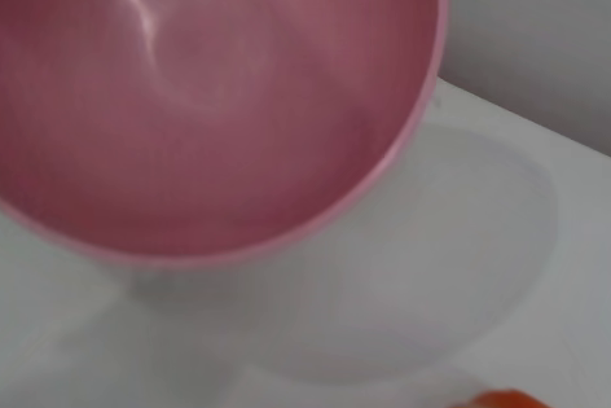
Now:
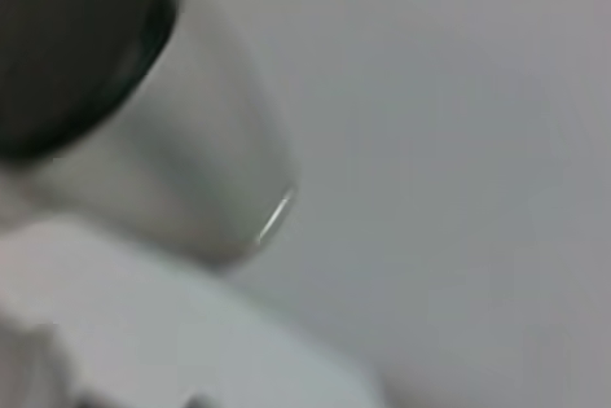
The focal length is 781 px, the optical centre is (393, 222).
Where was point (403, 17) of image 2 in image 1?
out of view
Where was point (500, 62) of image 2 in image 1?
out of view
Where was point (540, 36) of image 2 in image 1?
out of view
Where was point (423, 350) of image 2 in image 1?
out of view
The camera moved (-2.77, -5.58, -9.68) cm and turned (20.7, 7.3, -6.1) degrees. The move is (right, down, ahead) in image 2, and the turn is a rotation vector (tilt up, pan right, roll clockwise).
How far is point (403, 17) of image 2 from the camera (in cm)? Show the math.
In image 1: out of view, so can't triangulate
Depth by eye ≈ 45.0 cm
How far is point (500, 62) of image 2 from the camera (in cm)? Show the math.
In image 1: out of view, so can't triangulate
Depth by eye ≈ 42.1 cm
